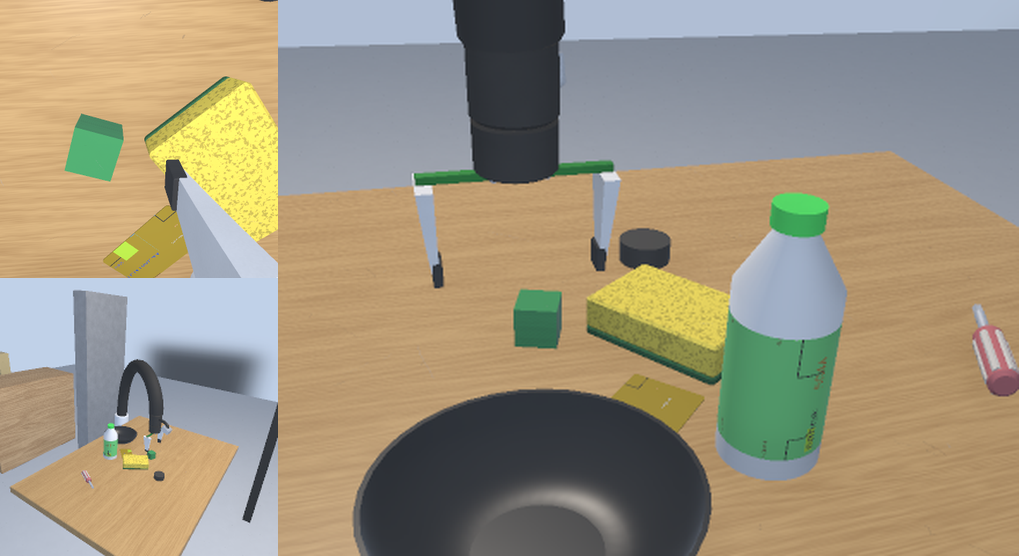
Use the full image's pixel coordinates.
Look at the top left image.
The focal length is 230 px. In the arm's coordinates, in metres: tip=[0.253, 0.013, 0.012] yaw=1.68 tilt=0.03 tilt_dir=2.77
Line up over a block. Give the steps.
Block: at (95, 148)
Where the gripper would land: (73, 157)
Gap right in the picture ≈ 0.014 m
Gap up in the picture ≈ 0.007 m
Picture right, in the arm's axes = (cos(yaw), sin(yaw)) = (cos(1.68), sin(1.68)) = (-0.109, 0.994)
Picture up, in the arm's axes = (-sin(yaw), cos(yaw)) = (-0.994, -0.109)
Move = gap right × picture right + gap up × picture up = 0.014 × (-0.109, 0.994) + 0.007 × (-0.994, -0.109) = (-0.008, 0.013) m
Target = tip + move = (0.253, 0.013) + (-0.008, 0.013) = (0.245, 0.026) m
Length of the move = √((-0.008)² + 0.013²) = 0.015 m
Lined up before the move (within 0.02 m)? 0.015 < 0.02, so yes
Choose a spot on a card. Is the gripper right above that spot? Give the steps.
Card: at (150, 247)
Where the gripper would land: (73, 157)
Gap right in the picture ≈ 0.055 m
Gap up in the picture ≈ -0.109 m
Picture right, in the arm's axes = (cos(yaw), sin(yaw)) = (cos(1.68), sin(1.68)) = (-0.109, 0.994)
Picture up, in the arm's axes = (-sin(yaw), cos(yaw)) = (-0.994, -0.109)
Move = gap right × picture right + gap up × picture up = 0.055 × (-0.109, 0.994) + (-0.109) × (-0.994, -0.109) = (0.102, 0.067) m
Target = tip + move = (0.253, 0.013) + (0.102, 0.067) = (0.355, 0.080) m
Length of the move = √(0.102² + 0.067²) = 0.122 m
Lined up (within 0.02 m)? 0.122 ≥ 0.02, so no
